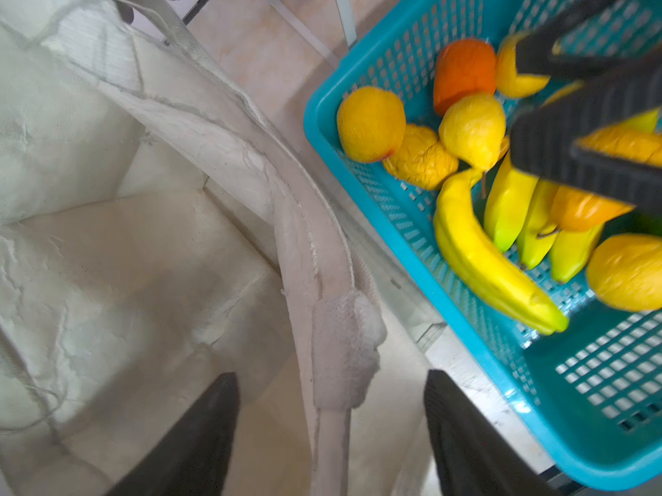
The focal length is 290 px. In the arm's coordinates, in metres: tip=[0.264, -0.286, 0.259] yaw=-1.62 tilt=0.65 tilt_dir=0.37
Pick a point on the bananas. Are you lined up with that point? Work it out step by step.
Bananas: at (489, 256)
Going straight down, the gripper lands at: (389, 301)
Gap right in the picture ≈ 0.092 m
Gap up in the picture ≈ 0.047 m
Picture right, in the arm's axes = (cos(yaw), sin(yaw)) = (cos(-1.62), sin(-1.62)) = (-0.049, -0.999)
Picture up, in the arm's axes = (-sin(yaw), cos(yaw)) = (0.999, -0.049)
Move = gap right × picture right + gap up × picture up = 0.092 × (-0.049, -0.999) + 0.047 × (0.999, -0.049) = (0.042, -0.094) m
Goal = tip + move = (0.264, -0.286) + (0.042, -0.094) = (0.306, -0.380) m
Length of the move = √(0.042² + (-0.094)²) = 0.103 m
Lined up (within 0.02 m)? 0.103 ≥ 0.02, so no
